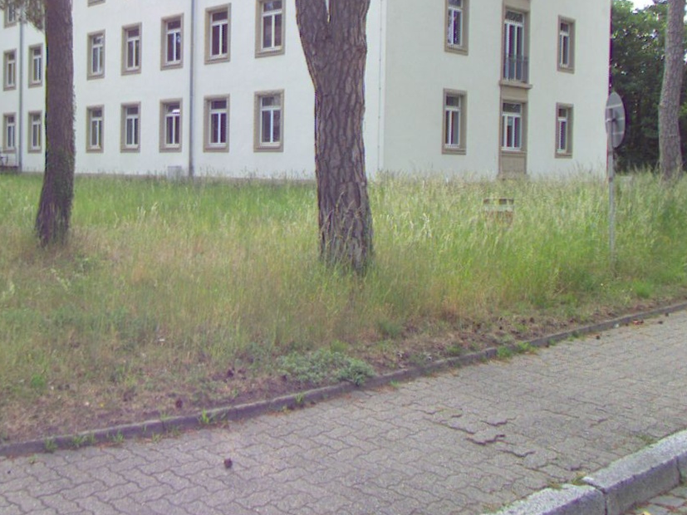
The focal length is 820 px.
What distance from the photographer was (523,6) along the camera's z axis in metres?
34.2

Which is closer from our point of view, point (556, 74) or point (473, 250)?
point (473, 250)

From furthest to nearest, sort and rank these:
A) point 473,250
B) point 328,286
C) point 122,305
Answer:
point 473,250 > point 328,286 > point 122,305

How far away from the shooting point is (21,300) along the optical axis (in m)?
6.78

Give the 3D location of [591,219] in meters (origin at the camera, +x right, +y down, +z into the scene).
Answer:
(2.86, -0.46, 10.75)

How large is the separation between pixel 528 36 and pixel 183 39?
1382 centimetres

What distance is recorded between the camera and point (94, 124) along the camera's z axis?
38936 mm

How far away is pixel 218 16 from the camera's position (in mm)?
34819

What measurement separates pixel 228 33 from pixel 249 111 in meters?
3.23

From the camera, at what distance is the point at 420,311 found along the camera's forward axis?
280 inches

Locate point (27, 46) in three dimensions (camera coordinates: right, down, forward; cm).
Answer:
(-1703, -1101, 4198)

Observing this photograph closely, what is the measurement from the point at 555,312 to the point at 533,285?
0.64m

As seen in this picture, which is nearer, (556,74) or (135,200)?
(135,200)

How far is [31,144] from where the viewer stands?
42.6m

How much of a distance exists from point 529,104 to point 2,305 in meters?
30.6

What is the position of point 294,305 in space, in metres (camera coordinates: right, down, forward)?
(-0.41, 0.38, 6.88)

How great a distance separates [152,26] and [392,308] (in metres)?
31.1

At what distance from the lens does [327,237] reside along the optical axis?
27.1 feet

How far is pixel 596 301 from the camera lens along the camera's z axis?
28.1 ft

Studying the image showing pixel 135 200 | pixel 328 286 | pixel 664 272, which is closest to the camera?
pixel 328 286

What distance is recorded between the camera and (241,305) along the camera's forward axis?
6.85m

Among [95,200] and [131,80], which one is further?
[131,80]

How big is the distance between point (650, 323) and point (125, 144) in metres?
31.8
